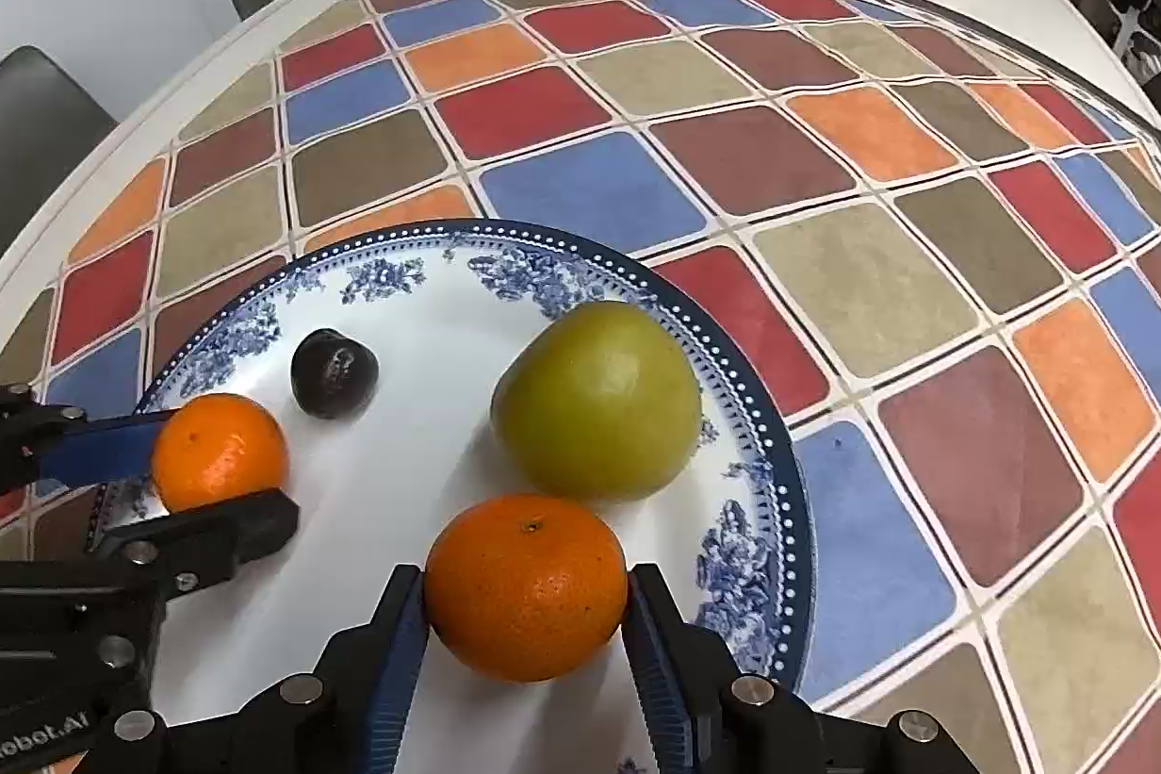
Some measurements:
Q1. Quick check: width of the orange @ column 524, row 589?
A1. 1.5 in

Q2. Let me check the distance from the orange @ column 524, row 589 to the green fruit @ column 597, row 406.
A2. 1.6 in

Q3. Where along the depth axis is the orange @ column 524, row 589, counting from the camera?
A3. 4.0 in

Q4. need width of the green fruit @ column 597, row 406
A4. 1.7 in

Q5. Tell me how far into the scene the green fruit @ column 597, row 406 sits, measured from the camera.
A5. 4.6 in

